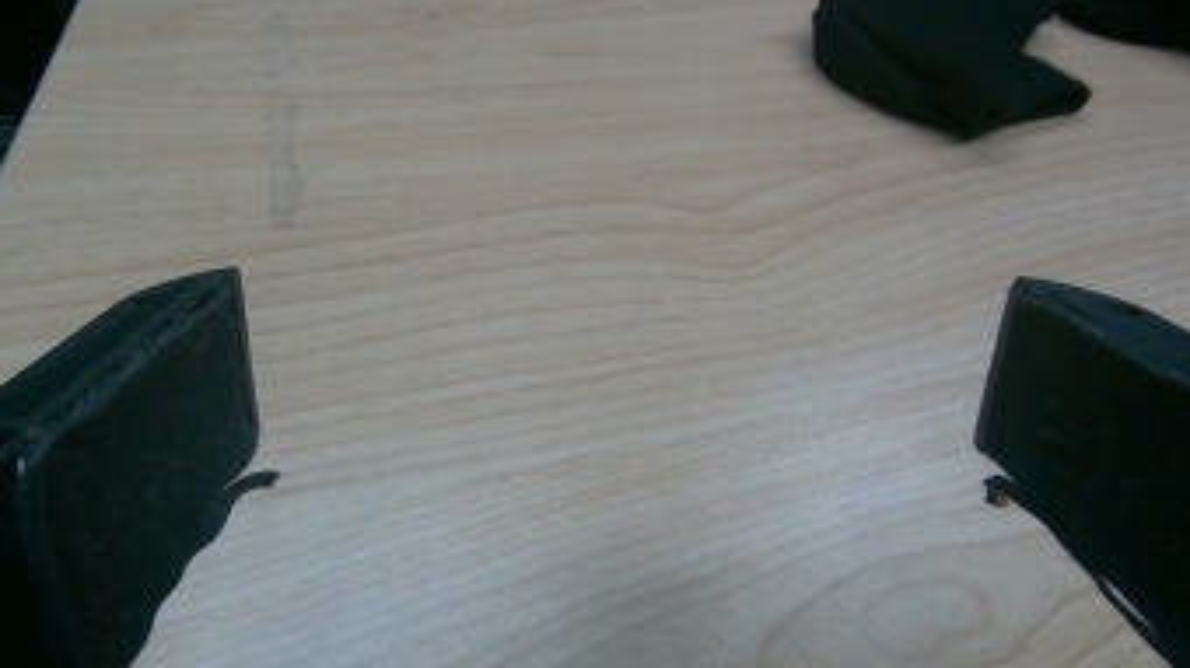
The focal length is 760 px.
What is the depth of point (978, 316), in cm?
19.4
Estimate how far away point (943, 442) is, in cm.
16.3
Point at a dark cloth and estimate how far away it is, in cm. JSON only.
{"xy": [925, 29], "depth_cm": 27.8}
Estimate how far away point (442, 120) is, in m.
0.26
